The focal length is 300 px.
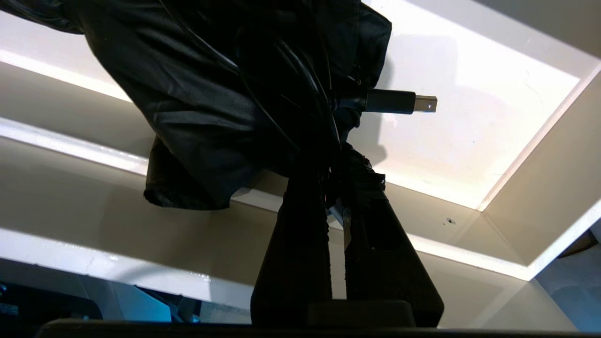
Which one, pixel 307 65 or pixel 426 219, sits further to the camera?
pixel 426 219

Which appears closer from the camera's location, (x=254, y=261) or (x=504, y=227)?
(x=254, y=261)

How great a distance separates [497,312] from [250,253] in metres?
0.163

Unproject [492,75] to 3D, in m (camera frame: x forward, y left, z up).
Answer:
(0.220, -0.140, 0.069)

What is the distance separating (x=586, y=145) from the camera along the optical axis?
213 millimetres

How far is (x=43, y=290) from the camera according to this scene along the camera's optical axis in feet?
1.317

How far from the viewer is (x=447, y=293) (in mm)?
193

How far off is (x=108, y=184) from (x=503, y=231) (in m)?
0.293

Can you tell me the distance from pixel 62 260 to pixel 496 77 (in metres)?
0.288

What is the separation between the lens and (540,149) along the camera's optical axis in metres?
0.243

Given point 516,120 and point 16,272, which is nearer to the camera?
point 516,120

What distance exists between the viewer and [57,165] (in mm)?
168

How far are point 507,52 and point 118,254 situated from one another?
270mm

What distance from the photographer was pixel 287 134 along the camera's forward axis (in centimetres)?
13.5

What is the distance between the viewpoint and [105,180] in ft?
0.560

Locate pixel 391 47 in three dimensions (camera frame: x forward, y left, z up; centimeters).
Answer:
(20.7, -6.1, 8.4)

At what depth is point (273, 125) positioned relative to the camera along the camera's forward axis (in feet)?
0.447

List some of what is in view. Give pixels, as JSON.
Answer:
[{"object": "thin black cable", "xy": [399, 102]}]
